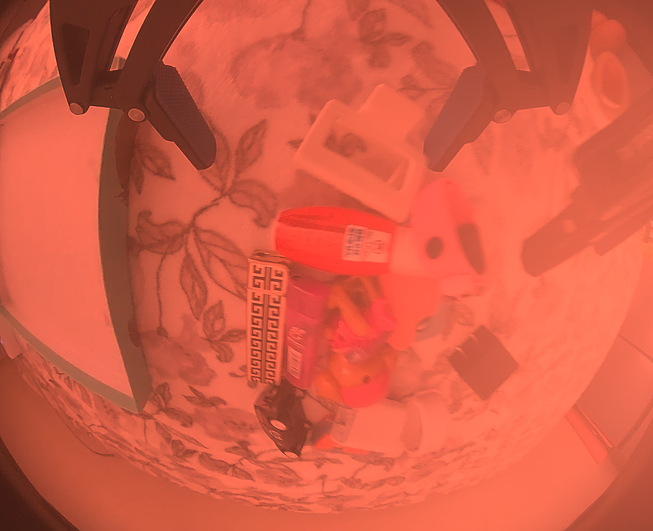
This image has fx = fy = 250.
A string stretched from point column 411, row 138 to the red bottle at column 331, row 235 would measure 70 millimetres.
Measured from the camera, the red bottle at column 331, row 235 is 101 millimetres away.
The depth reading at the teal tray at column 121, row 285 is 112 millimetres.
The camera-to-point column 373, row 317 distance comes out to 107 millimetres.
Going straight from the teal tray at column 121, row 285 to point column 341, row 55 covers 178 millimetres.
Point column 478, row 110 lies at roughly 60 millimetres from the camera.
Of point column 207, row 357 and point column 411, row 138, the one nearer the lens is point column 411, row 138.
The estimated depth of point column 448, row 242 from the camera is 77 millimetres.
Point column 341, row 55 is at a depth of 105 millimetres.
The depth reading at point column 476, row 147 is 121 millimetres.
